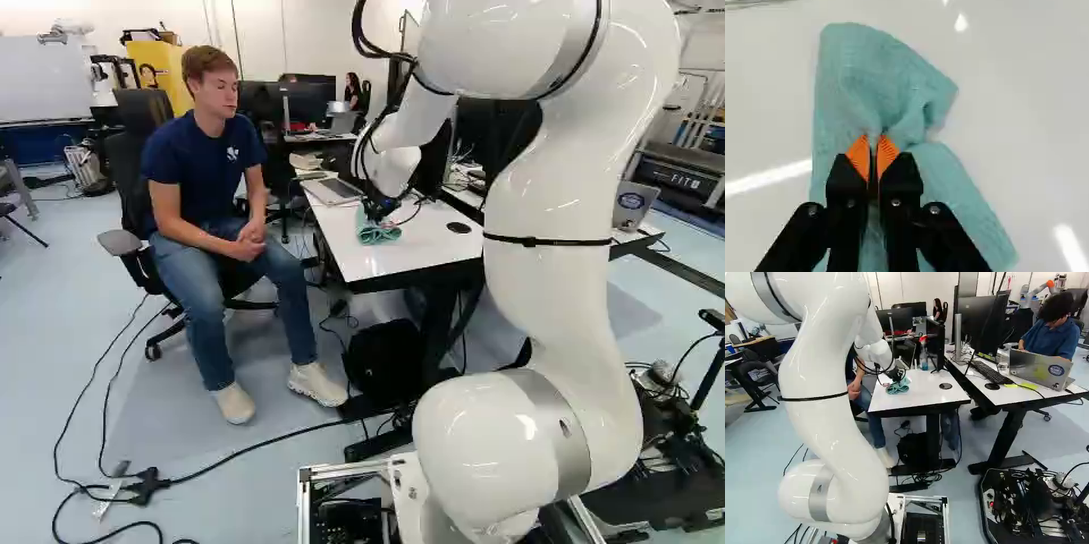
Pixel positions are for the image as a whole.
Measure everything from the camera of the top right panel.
Check: the green towel at pixel (872, 67) nearer than 0.39m to camera? True or false?
Answer:
True.
Straight-line distance, the green towel at pixel (872, 67) to the glossy white table at pixel (1040, 144)? Roughly is fine.
Answer:
0.16m.
camera to the glossy white table at pixel (1040, 144) distance pls
Roughly is fine.
Answer:
0.23m.
Which one's further back, the spot at pixel (734, 256) or the spot at pixel (874, 7)?
Answer:
The spot at pixel (874, 7).
Could you tell me how far apart the spot at pixel (725, 62) and the spot at pixel (737, 239) really are? Roughly is fine.
Answer:
0.18m.
Is the spot at pixel (846, 1) in excess of 0.4m from the lens? True or false?
Answer:
False.
Give me the depth of the spot at pixel (995, 26). Roughly is fine.
Answer:
0.26m.
